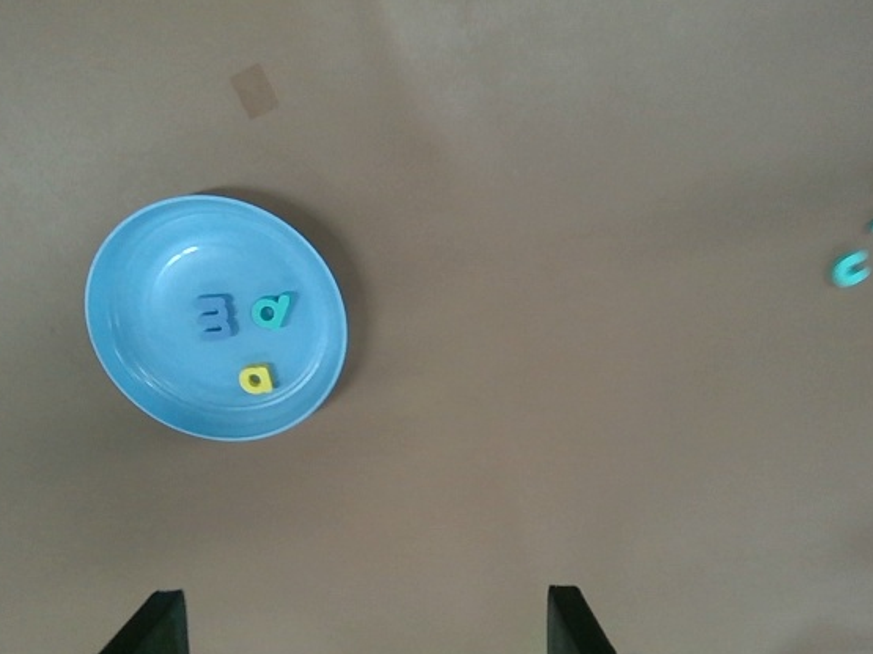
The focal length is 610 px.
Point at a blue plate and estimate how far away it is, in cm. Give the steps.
Location: (217, 323)
Endpoints: (121, 223), (311, 413)
Apparent size = √((311 − 121)² + (413 − 223)²) = 269 px
Actual size ≈ 19.8 cm
Distance = focal length × actual size ÷ apparent size = 610 × 19.8 ÷ 269 = 44.9 cm
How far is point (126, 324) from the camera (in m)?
0.48
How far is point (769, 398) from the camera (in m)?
0.52
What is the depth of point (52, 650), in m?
0.64
